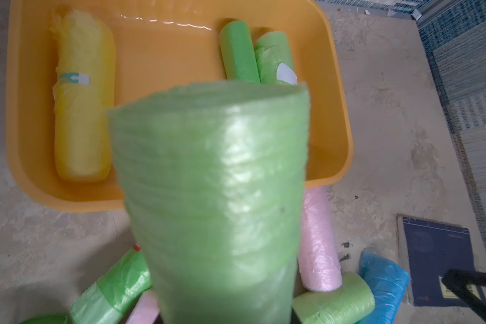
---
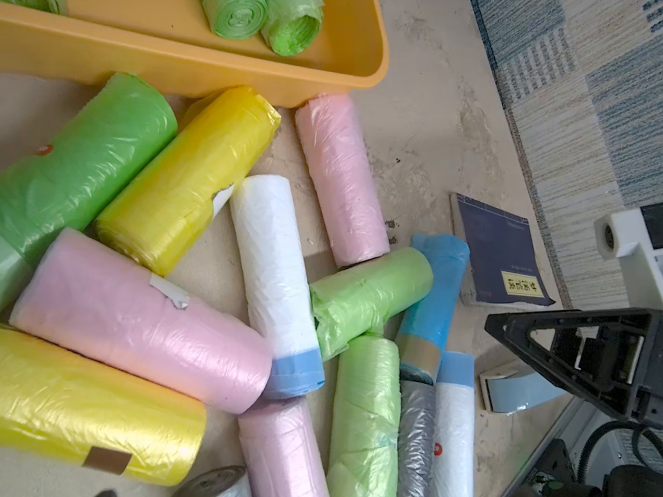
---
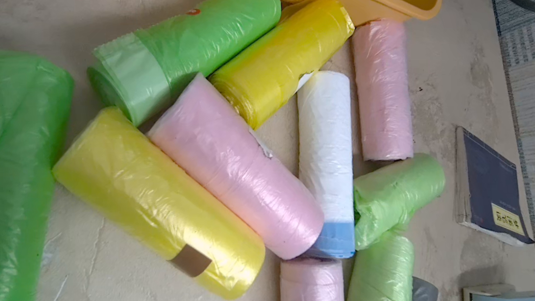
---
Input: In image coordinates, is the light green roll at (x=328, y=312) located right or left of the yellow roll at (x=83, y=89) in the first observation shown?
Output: Right.
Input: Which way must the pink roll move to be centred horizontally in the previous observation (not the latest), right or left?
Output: Right.
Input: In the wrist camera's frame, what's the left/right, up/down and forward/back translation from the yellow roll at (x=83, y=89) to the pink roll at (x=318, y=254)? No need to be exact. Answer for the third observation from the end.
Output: Right 25 cm; down 17 cm; forward 6 cm.
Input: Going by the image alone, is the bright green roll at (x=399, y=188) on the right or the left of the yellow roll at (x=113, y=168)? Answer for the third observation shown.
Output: Right.
